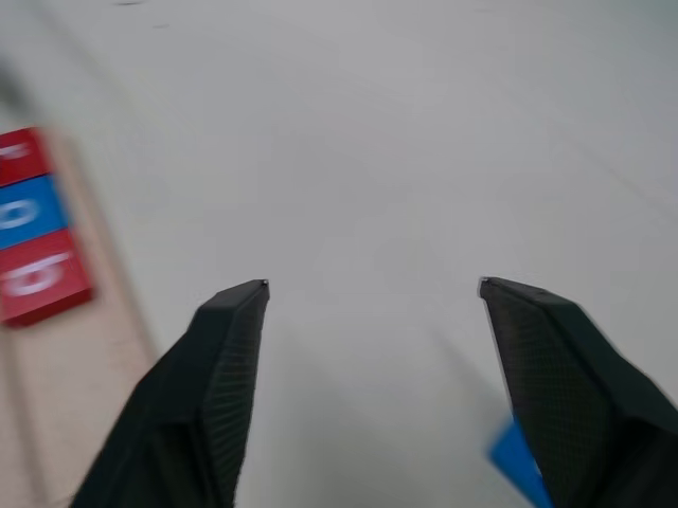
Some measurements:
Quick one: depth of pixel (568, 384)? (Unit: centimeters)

~6.7 cm

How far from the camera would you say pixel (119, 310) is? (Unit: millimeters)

~146 mm

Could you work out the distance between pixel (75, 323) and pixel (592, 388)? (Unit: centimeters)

~15.2 cm

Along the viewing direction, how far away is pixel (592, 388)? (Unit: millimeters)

~62 mm

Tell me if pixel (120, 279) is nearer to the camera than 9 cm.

no

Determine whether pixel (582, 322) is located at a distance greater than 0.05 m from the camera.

yes

